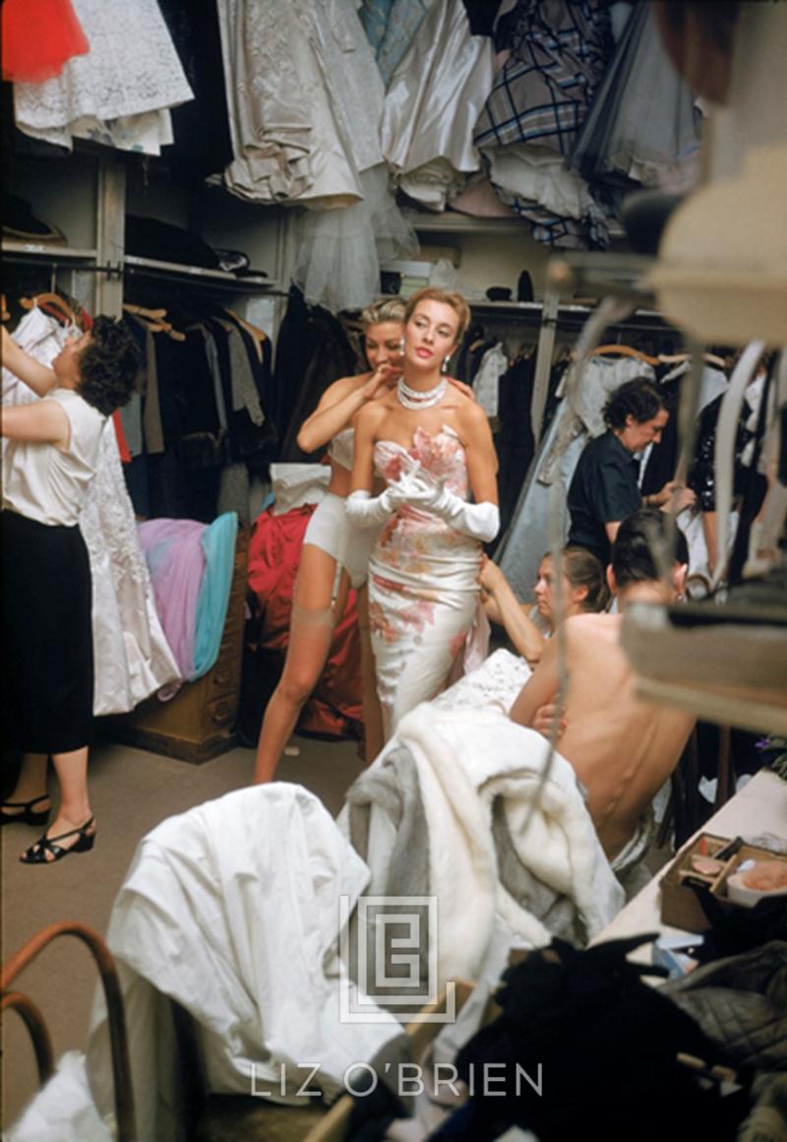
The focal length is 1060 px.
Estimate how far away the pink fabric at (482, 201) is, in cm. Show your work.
Opposite edges: (450, 207), (509, 207)
Real size ≈ 17.5 cm
Size in pixels = 509 - 450 = 59 px
Distance = focal length · real size / size in pixels = 1060 · 17.5 / 59 = 314.4 cm
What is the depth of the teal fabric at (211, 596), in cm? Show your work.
Opposite edges: (222, 514), (207, 673)
Real size ≈ 31.8 cm
Size in pixels = √((222 - 207)² + (673 - 514)²) = 160 px
Distance = focal length · real size / size in pixels = 1060 · 31.8 / 160 = 210.7 cm
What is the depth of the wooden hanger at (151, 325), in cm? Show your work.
Opposite edges: (124, 312), (183, 332)
Real size ≈ 15.6 cm
Size in pixels = √((183 - 124)² + (332 - 312)²) = 62 px
Distance = focal length · real size / size in pixels = 1060 · 15.6 / 62 = 266.7 cm
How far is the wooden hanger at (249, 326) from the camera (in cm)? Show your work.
Opposite edges: (229, 309), (264, 341)
Real size ≈ 13.4 cm
Size in pixels = √((264 - 229)² + (341 - 309)²) = 47 px
Distance = focal length · real size / size in pixels = 1060 · 13.4 / 47 = 302.2 cm
